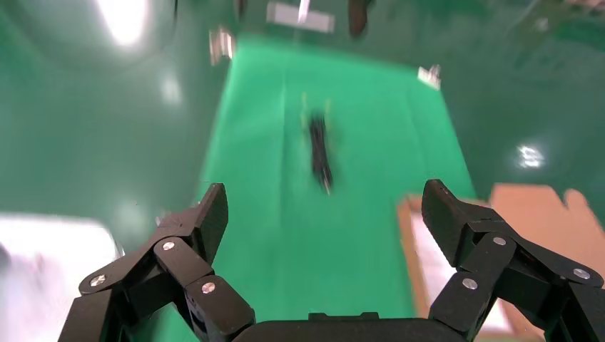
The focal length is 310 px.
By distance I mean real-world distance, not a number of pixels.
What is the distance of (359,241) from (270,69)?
0.43 meters

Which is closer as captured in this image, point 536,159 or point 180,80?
point 180,80

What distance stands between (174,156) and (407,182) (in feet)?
1.49

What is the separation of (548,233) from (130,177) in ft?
2.49

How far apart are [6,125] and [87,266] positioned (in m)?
0.28

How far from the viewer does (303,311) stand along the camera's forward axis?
46.7 centimetres

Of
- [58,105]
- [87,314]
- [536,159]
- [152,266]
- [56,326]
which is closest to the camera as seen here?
[87,314]

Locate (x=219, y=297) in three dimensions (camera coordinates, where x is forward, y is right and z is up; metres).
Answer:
(0.078, -0.021, -0.031)

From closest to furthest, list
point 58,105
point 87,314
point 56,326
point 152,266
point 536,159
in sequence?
1. point 87,314
2. point 152,266
3. point 56,326
4. point 58,105
5. point 536,159

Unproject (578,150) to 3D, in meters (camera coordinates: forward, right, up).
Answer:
(0.868, 0.773, 0.067)

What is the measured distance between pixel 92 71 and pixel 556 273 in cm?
72.3

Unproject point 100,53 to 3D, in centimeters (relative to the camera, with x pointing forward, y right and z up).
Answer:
(61.1, -40.4, 24.0)

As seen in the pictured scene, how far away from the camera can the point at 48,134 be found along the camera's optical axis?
19.79 inches

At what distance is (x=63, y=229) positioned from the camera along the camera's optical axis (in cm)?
43.7

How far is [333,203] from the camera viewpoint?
0.58 m

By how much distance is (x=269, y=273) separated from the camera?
48.1 cm

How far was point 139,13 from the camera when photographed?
27.27 inches

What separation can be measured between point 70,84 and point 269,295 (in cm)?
51.7

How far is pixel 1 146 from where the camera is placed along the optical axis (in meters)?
0.47

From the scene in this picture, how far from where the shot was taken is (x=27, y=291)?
39.0 cm

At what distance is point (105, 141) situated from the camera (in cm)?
52.2

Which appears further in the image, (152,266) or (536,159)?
(536,159)
